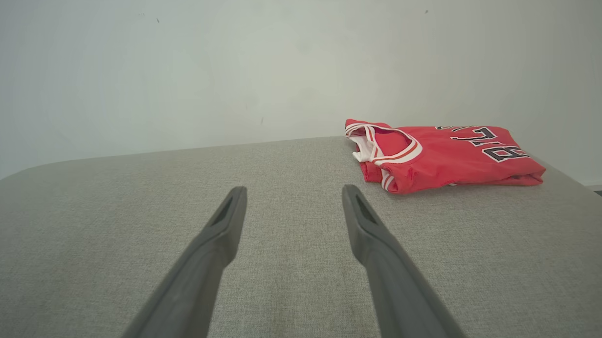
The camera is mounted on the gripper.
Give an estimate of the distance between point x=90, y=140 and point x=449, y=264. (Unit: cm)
86.7 centimeters
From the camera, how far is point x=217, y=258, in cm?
7.6 centimeters
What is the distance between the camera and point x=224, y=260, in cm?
8.1 centimeters
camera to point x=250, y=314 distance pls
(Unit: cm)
17.0 centimeters
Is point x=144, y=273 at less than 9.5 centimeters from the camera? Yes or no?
no
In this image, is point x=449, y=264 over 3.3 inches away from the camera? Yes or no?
yes
